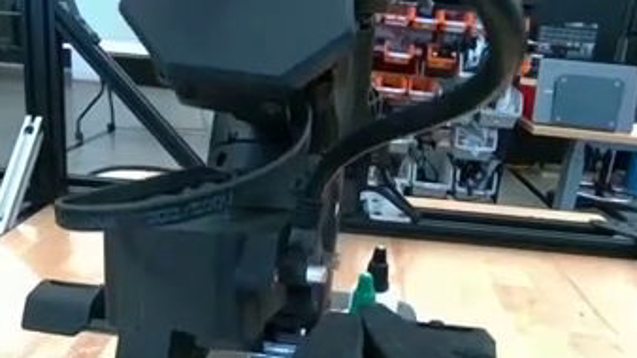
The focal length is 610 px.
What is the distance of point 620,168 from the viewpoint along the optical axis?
3.655m

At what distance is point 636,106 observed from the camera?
221.0 cm

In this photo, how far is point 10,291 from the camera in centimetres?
51.1

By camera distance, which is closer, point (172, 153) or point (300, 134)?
point (300, 134)

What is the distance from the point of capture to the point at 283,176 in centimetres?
19.6

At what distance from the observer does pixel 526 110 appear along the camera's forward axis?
7.495ft

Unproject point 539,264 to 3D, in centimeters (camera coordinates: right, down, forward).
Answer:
(24.8, 9.7, 68.6)

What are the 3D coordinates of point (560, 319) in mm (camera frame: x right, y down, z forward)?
(220, 128, 553)

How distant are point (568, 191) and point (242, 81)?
259.9cm

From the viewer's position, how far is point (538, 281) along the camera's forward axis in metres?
0.637

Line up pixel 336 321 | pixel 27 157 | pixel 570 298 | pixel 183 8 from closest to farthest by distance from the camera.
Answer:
pixel 336 321
pixel 183 8
pixel 570 298
pixel 27 157

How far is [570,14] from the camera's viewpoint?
3.753m

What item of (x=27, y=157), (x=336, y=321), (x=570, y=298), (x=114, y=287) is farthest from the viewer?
(x=27, y=157)

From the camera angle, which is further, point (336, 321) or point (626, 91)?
point (626, 91)

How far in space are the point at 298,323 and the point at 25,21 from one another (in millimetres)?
619

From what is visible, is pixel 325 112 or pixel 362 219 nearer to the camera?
pixel 325 112

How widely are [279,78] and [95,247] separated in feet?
1.682

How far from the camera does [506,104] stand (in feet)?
7.258

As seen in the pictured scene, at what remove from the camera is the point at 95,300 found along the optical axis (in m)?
0.232

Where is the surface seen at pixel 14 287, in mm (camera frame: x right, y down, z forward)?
(-267, 95, 520)

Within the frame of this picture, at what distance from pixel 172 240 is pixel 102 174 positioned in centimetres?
68.5

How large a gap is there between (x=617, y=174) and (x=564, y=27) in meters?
0.933

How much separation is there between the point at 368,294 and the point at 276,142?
11.7 centimetres
